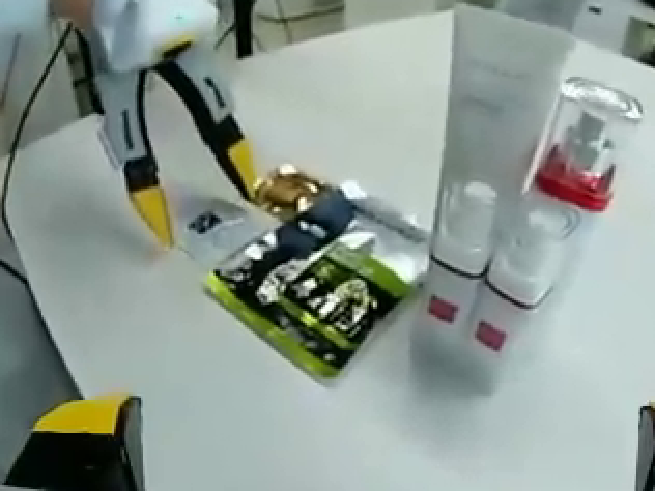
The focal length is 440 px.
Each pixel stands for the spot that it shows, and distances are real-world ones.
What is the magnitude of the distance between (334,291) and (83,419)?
21.3cm

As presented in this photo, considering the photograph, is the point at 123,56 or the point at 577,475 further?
the point at 123,56

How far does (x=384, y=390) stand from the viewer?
24.0 centimetres

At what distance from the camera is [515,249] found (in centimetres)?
17.3

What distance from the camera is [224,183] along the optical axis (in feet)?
1.285

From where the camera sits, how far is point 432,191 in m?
0.383

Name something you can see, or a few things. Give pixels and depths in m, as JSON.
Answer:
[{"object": "tall white tube", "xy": [492, 154], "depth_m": 0.201}, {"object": "red-collared pump bottle", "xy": [577, 160], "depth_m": 0.170}]

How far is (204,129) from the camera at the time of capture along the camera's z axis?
12.58 inches

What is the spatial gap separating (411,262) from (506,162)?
127 mm

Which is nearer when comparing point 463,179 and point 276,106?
point 463,179

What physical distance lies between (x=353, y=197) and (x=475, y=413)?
0.680 feet

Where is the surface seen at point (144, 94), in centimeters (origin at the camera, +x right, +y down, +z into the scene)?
(-13.1, -10.2, 27.6)

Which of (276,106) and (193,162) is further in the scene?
(276,106)

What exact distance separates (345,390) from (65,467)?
183mm

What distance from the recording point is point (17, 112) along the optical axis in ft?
4.860

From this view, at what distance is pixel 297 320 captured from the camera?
27.6cm

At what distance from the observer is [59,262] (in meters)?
0.316

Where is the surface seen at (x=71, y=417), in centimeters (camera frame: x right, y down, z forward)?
(-6.4, 4.3, 9.0)
